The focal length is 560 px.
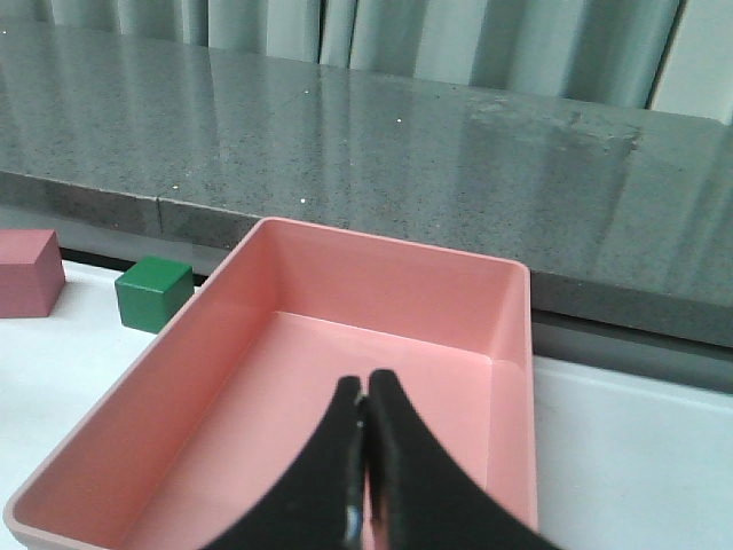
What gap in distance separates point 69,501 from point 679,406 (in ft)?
1.557

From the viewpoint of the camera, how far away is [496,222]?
1.847 ft

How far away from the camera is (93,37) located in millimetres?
1085

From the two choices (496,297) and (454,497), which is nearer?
(454,497)

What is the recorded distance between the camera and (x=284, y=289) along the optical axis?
541mm

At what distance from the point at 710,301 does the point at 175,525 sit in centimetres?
44.1

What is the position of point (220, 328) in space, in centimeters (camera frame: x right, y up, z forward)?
(-11.1, -5.2, 44.0)

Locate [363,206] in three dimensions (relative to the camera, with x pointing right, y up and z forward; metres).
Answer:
(0.001, 0.056, 0.568)

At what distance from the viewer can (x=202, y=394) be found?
16.76 inches

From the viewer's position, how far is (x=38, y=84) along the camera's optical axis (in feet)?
2.649

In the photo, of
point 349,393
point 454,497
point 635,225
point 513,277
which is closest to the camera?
point 454,497

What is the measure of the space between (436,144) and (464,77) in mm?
366

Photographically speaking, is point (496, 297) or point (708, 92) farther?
point (708, 92)

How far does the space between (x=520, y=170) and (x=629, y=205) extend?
5.18 inches

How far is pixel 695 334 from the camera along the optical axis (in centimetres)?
48.6

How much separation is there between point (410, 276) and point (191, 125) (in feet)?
1.275

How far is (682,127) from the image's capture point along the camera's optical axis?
3.076 ft

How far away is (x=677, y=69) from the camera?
97.9 cm

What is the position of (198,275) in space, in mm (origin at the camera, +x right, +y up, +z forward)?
(-169, -14, 582)

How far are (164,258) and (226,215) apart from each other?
9.6 centimetres

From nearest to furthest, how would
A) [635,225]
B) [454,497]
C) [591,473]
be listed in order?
[454,497]
[591,473]
[635,225]

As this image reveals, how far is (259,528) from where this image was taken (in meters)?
0.065

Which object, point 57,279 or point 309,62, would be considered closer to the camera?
point 57,279
